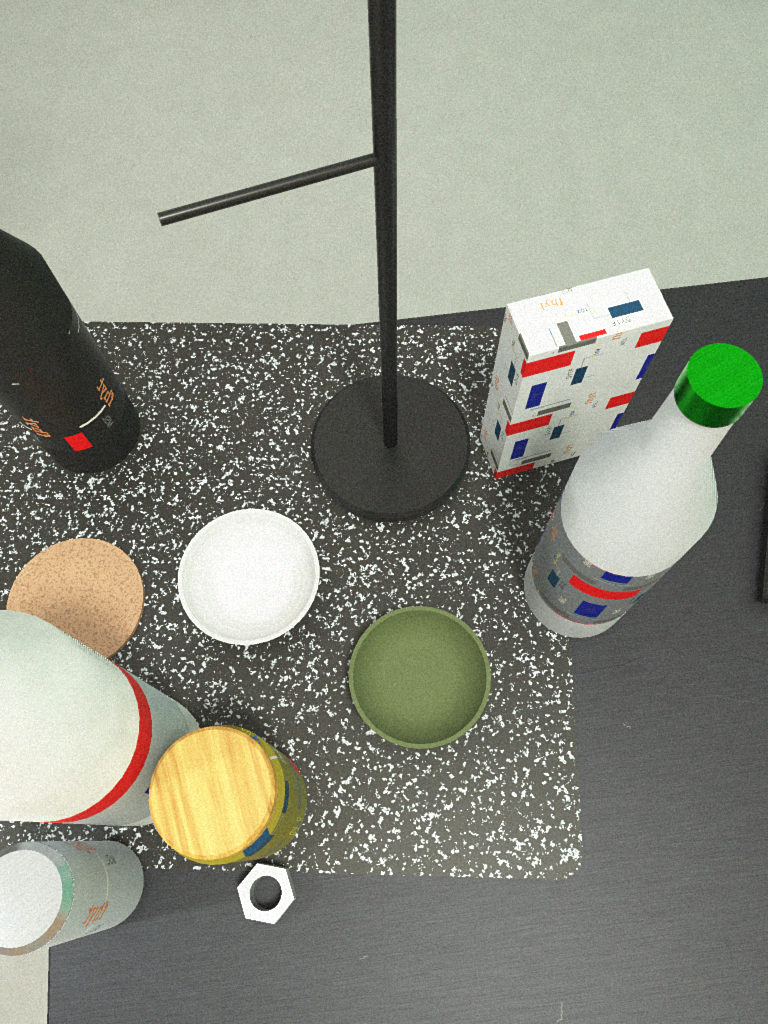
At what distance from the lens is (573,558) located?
0.475 meters

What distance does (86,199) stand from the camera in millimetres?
1803

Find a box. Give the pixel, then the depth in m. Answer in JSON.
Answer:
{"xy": [569, 368], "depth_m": 0.508}

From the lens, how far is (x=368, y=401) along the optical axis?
25.79 inches

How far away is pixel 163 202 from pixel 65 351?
142.1 cm

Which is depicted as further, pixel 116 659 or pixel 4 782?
pixel 116 659

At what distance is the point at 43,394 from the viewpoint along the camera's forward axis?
0.540 metres

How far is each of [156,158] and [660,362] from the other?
1528mm

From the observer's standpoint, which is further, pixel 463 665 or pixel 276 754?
pixel 463 665

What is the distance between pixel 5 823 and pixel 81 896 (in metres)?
0.158

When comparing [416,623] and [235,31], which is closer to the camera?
[416,623]

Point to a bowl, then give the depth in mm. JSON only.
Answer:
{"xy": [248, 576], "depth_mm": 613}

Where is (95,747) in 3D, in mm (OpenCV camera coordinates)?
(-130, 106, 370)

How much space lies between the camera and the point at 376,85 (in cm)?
33.2

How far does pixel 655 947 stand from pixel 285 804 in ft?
0.871

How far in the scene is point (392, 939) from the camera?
52.9cm

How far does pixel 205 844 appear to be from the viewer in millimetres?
419

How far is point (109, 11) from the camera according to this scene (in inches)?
79.44

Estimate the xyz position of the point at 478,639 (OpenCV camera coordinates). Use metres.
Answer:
(0.066, 0.089, 0.572)
